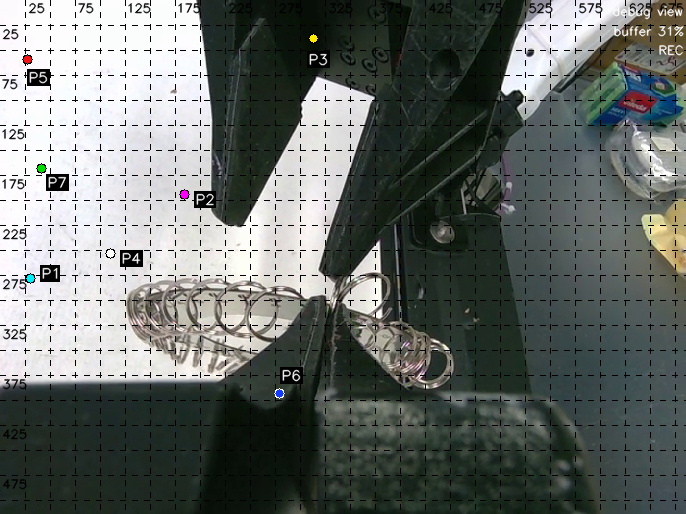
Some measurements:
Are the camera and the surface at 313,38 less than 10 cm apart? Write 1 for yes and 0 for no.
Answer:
0
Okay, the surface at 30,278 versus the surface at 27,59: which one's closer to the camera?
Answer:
The surface at 30,278.
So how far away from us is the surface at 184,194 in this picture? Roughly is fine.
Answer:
Roughly 42 cm.
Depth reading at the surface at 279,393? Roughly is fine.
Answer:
Roughly 7 cm.
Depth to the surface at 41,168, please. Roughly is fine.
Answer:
Roughly 39 cm.
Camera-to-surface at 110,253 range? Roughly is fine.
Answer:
Roughly 37 cm.
